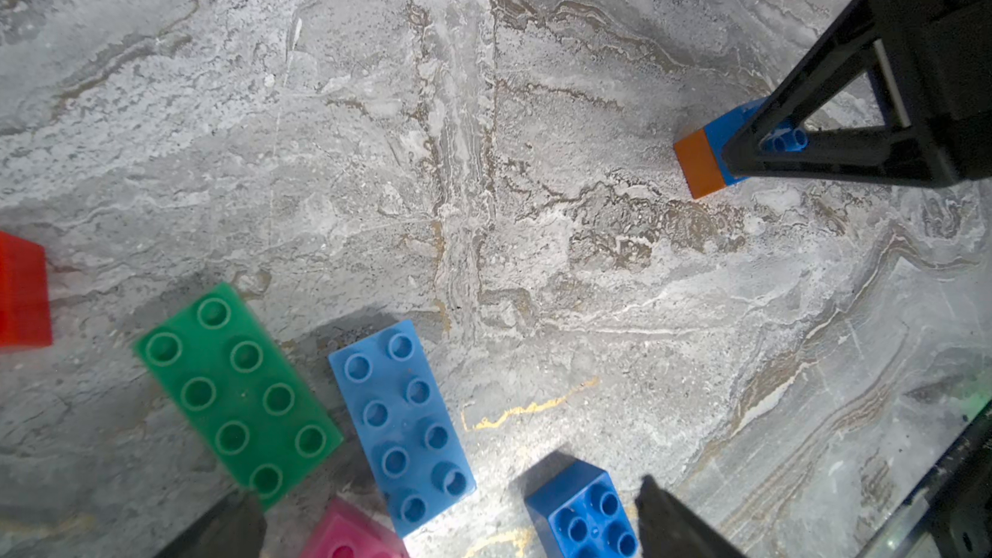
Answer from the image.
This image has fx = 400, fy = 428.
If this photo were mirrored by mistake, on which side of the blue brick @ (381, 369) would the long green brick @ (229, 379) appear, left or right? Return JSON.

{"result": "right"}

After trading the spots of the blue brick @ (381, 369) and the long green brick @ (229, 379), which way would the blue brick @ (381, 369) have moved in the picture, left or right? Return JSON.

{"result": "left"}

